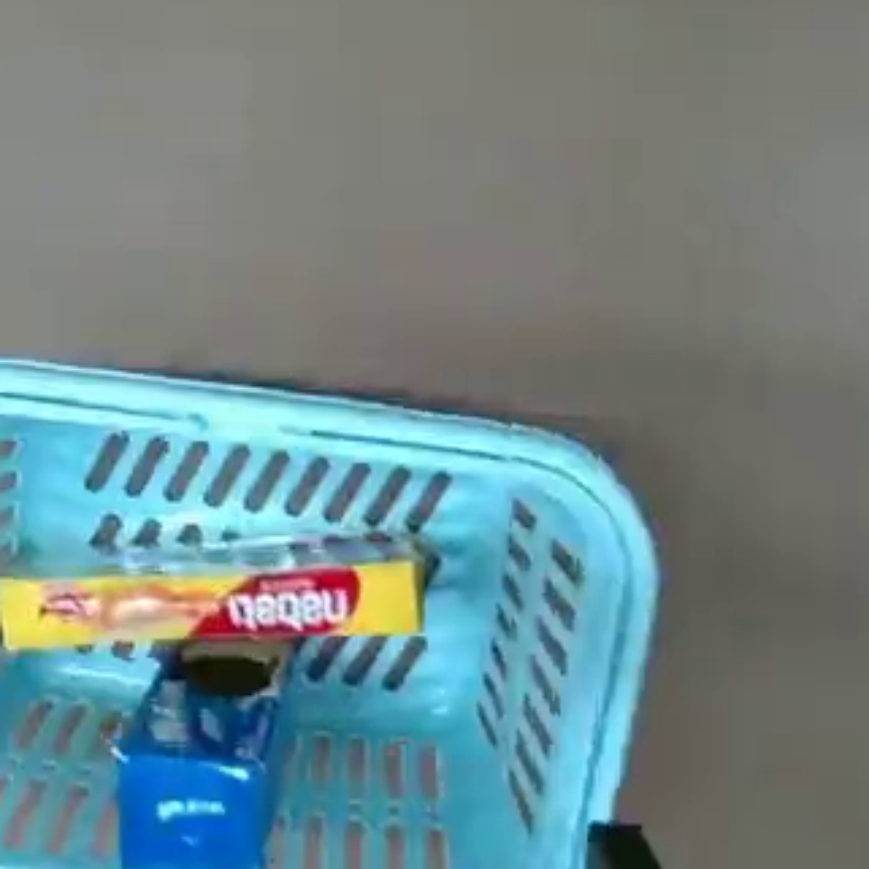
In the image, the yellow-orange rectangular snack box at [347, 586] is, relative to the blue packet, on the right.
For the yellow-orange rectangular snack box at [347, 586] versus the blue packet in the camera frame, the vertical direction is up.
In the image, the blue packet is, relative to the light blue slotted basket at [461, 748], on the left.
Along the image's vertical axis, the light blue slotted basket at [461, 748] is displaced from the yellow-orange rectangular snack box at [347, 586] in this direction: down.
